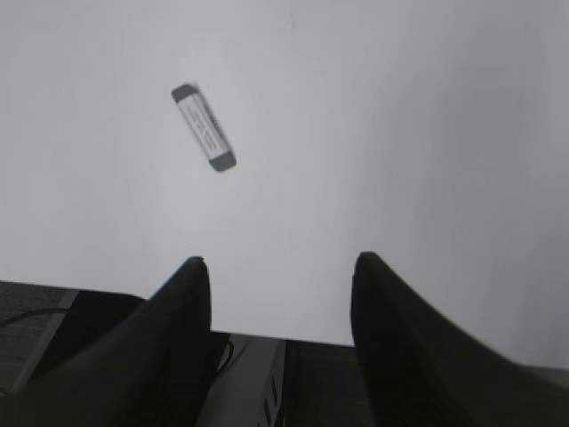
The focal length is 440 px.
Question: how much left or right till im lined up with the white grey-tipped eraser
In centimetres, please.
Answer: Left: 5.0 centimetres

Question: What forward distance along the gripper's axis separates the fingertips from the white grey-tipped eraser (centimetres)?
Answer: About 19.0 centimetres

